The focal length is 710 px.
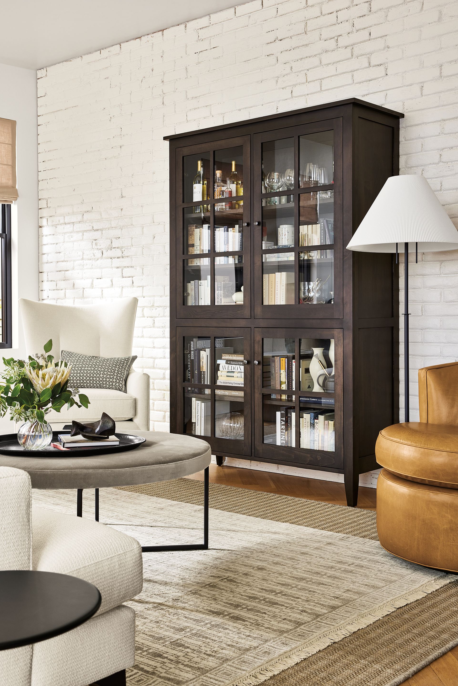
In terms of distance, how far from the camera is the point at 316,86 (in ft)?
13.6

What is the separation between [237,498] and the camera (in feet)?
12.1

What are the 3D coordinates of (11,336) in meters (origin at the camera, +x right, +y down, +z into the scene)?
(-1.81, -0.05, 5.86)

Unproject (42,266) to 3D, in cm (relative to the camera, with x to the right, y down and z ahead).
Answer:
(-157, -64, 593)

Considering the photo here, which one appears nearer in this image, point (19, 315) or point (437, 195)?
point (437, 195)

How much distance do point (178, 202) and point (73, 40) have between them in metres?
1.90

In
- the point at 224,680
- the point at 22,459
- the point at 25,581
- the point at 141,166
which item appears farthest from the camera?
the point at 141,166

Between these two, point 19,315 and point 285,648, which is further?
point 19,315

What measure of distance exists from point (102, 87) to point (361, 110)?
8.58 ft

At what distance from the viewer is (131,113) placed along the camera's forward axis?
519 cm

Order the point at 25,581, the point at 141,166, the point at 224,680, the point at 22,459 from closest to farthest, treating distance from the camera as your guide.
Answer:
the point at 25,581 < the point at 224,680 < the point at 22,459 < the point at 141,166

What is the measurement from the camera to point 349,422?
3495 millimetres

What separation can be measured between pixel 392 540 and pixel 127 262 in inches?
127

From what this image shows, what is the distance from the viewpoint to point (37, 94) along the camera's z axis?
19.5 ft

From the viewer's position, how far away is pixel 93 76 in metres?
5.47

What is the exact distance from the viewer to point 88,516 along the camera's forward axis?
3299 millimetres

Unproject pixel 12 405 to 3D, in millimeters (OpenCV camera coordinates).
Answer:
(-747, 214, 2432)

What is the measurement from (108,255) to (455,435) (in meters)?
3.46

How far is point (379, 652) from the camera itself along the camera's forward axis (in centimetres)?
191

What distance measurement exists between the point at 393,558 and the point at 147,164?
3398mm

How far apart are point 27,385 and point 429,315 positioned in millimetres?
2163

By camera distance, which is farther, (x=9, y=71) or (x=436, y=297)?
(x=9, y=71)

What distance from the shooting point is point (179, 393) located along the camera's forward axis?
14.1ft
